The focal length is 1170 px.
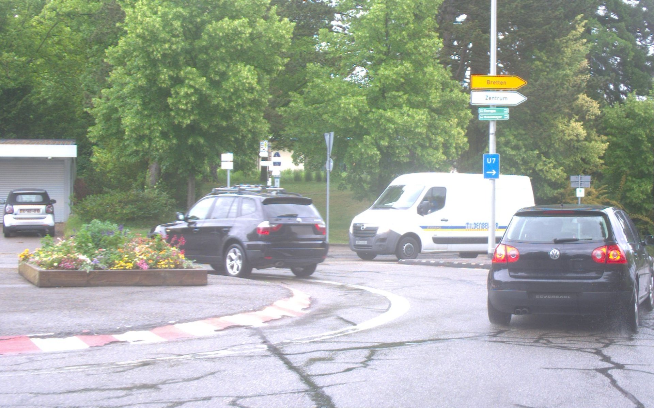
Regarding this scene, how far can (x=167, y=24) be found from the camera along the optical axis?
3503 centimetres

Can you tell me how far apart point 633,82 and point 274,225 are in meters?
44.0

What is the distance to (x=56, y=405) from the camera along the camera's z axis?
8532mm

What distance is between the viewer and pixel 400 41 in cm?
4173

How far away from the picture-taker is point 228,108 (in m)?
36.2

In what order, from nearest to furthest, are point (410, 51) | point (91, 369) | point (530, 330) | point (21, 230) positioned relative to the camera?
point (91, 369), point (530, 330), point (21, 230), point (410, 51)

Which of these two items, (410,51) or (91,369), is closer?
(91,369)

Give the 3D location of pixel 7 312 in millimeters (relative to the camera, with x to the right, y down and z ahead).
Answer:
(-3721, 1311, 13673)

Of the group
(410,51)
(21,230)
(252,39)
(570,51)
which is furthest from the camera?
(570,51)

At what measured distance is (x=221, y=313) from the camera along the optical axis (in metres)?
13.9

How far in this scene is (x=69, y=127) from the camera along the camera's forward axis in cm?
6082

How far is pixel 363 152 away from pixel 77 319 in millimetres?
27294

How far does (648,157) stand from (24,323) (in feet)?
136

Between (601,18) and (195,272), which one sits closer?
(195,272)

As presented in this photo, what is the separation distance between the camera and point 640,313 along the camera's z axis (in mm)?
12854

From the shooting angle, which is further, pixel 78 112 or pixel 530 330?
pixel 78 112

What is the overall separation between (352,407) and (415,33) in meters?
33.1

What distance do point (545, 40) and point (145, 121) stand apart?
1866 cm

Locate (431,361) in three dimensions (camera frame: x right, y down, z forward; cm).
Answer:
(101, 153, 1105)

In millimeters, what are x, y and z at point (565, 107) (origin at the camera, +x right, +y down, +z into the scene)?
(9141, -3503, 44376)

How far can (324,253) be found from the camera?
70.8ft

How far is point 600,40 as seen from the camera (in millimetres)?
54258

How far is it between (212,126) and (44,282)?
19375mm
